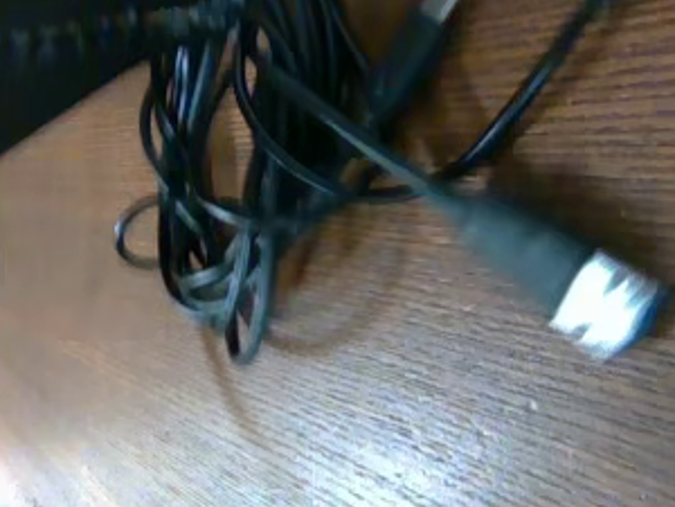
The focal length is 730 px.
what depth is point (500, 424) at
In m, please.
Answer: Measured from the camera, point (500, 424) is 0.147 m away.
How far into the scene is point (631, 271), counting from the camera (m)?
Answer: The camera sees point (631, 271) at a depth of 0.126 m.
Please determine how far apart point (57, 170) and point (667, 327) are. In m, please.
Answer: Between point (57, 170) and point (667, 327), the distance is 0.340 m.
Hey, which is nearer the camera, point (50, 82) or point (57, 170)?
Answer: Between point (50, 82) and point (57, 170), the one that comes first in depth is point (50, 82).
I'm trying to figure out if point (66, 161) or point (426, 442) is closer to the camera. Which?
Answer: Between point (426, 442) and point (66, 161), the nearer to the camera turns out to be point (426, 442).
